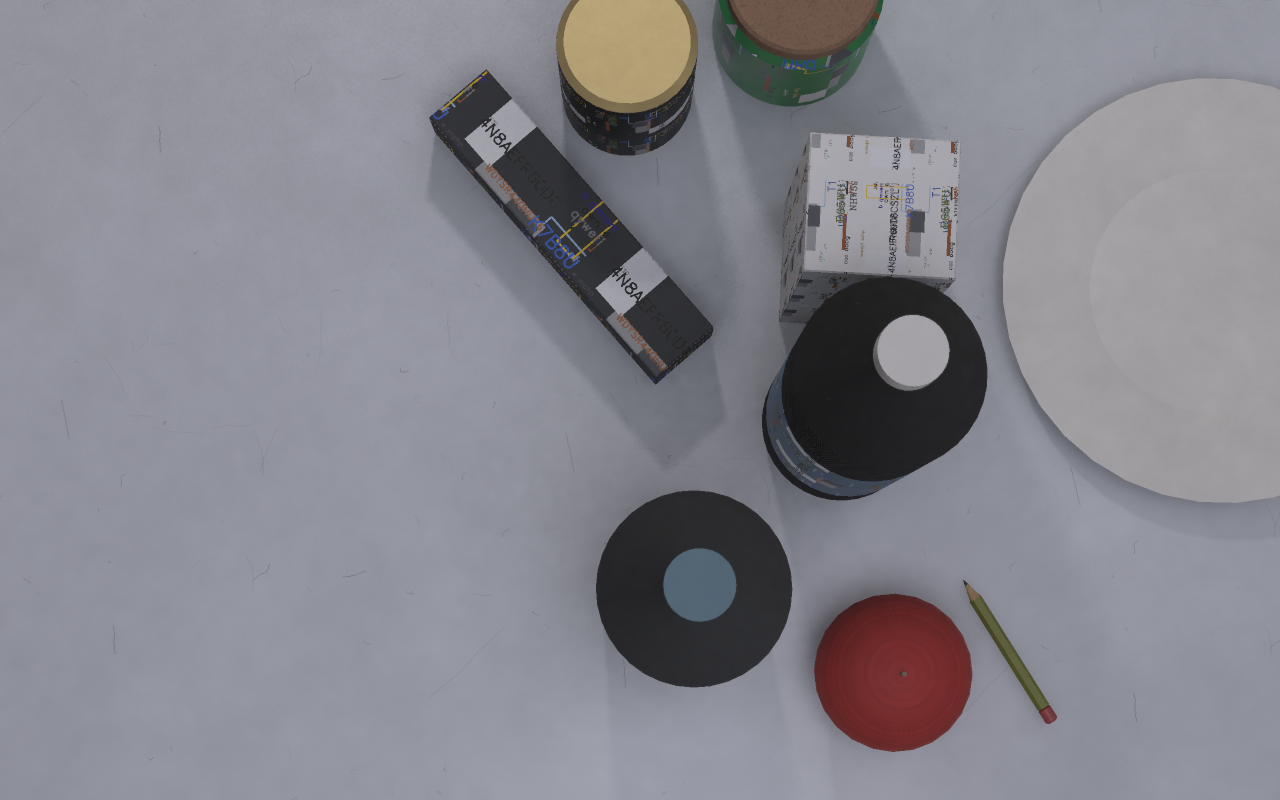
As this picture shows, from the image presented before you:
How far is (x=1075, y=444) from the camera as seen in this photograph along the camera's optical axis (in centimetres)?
119.0

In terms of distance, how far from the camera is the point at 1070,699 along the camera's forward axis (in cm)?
118.9

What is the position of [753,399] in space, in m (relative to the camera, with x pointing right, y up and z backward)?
(0.064, 0.000, -1.206)

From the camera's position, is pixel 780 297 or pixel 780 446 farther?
pixel 780 297

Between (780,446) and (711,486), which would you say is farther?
(711,486)

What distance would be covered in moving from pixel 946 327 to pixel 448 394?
1.175 ft

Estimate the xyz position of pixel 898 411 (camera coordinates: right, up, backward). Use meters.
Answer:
(0.112, -0.005, -0.930)

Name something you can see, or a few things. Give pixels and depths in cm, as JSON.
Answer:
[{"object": "can", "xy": [627, 71], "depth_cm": 111.3}, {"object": "bottle", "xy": [874, 389], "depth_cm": 92.4}]

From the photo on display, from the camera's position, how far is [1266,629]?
1.19 metres

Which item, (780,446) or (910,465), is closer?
(910,465)

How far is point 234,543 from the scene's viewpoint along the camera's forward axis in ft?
3.92

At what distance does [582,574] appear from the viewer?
1.20 m

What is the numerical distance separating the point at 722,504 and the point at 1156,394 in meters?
0.35

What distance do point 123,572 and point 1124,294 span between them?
0.58 meters

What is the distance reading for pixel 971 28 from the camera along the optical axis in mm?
1230

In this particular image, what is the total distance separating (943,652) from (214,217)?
472 millimetres

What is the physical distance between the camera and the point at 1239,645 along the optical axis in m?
1.19

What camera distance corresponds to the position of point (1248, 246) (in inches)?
47.75
